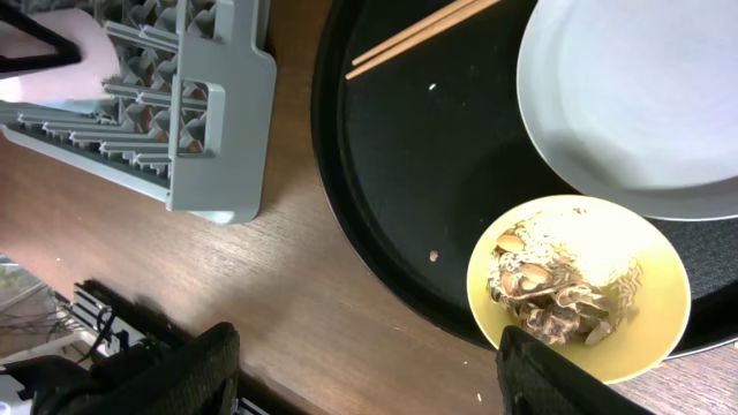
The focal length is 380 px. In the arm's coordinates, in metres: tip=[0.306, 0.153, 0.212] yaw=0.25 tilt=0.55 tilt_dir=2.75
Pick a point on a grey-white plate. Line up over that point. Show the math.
Grey-white plate: at (634, 105)
Spot straight below the gripper: (481, 232)
Offset right in the image ≈ 0.086 m
Offset up in the image ≈ 0.083 m
Image right, in the arm's axes = (cos(yaw), sin(yaw)) = (cos(0.25), sin(0.25)) = (0.969, 0.247)
Image up, in the arm's axes = (-sin(yaw), cos(yaw)) = (-0.247, 0.969)
Move = offset right · image right + offset up · image up = 0.086 · (0.969, 0.247) + 0.083 · (-0.247, 0.969) = (0.063, 0.102) m
Goal = tip + move = (0.306, 0.153) + (0.063, 0.102) = (0.369, 0.255) m
Distance to move = √(0.063² + 0.102²) = 0.120 m
Lined up to begin with (within 0.02 m)? 0.120 ≥ 0.02, so no
